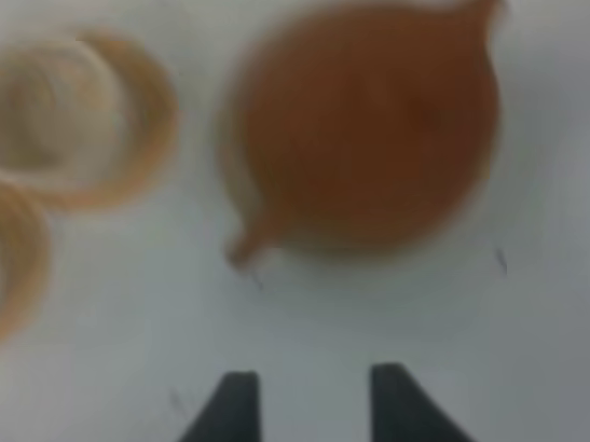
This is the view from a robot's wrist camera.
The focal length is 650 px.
depth to the spot at pixel x=90, y=79: 220 millimeters
the brown teapot at pixel x=369, y=144 / the spot at pixel x=577, y=327 distance: 127 millimeters
the spot at pixel x=249, y=397–the spot at pixel x=235, y=70 distance: 175 millimeters
viewer distance to the brown teapot at pixel x=369, y=144: 196 millimeters
